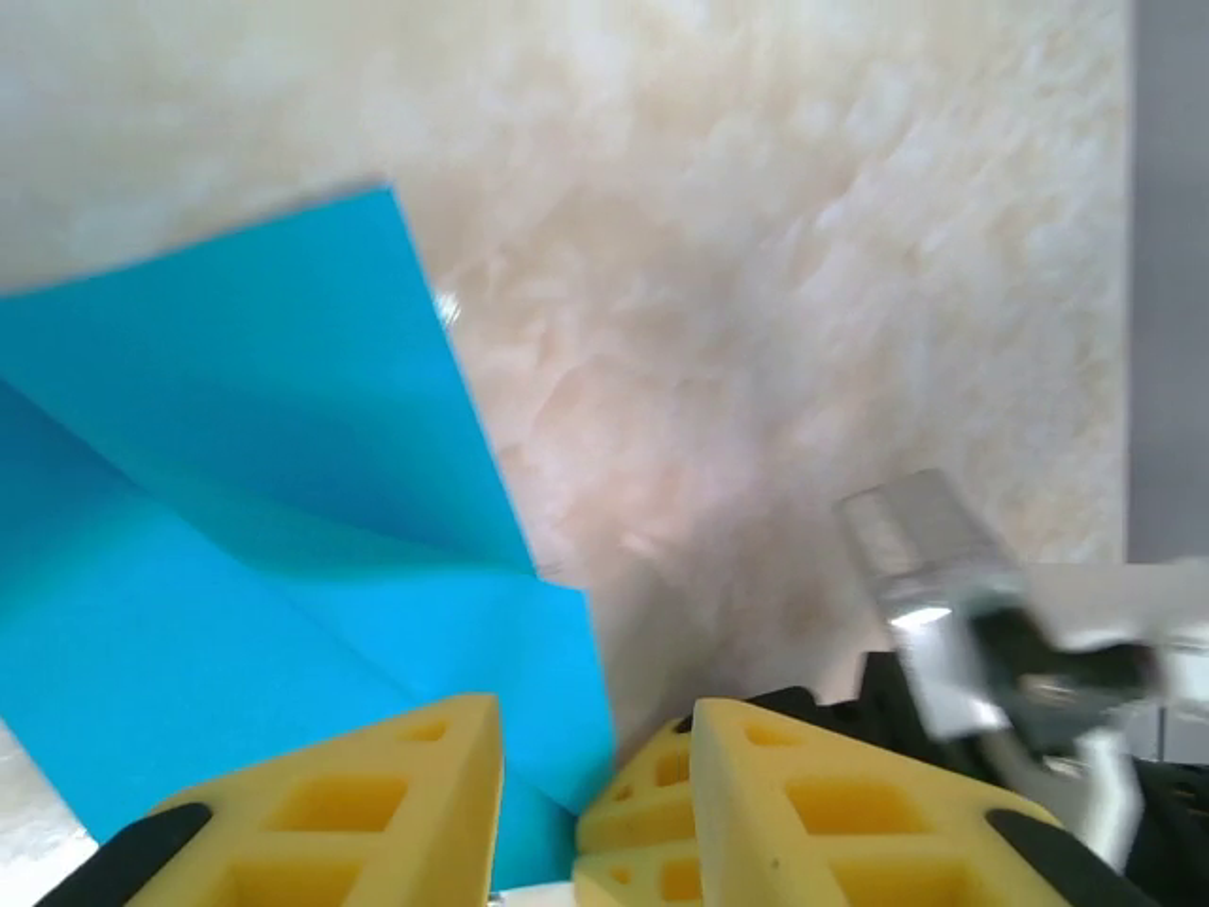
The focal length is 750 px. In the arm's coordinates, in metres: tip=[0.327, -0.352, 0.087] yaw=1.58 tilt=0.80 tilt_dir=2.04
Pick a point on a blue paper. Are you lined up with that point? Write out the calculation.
Blue paper: at (261, 547)
Where the gripper would land if lowered straight down: (348, 595)
Error right in the image ≈ -0.016 m
Error up in the image ≈ 0.012 m
Image right, in the arm's axes = (cos(yaw), sin(yaw)) = (cos(1.58), sin(1.58)) = (-0.009, 1.000)
Image up, in the arm's axes = (-sin(yaw), cos(yaw)) = (-1.000, -0.009)
Move = error right × image right + error up × image up = -0.016 × (-0.009, 1.000) + 0.012 × (-1.000, -0.009) = (-0.012, -0.016) m
Target = tip + move = (0.327, -0.352) + (-0.012, -0.016) = (0.315, -0.368) m
Distance to move = √((-0.012)² + (-0.016)²) = 0.02000 m
Lined up (within 0.02 m)? 0.02000 ≥ 0.02, so no
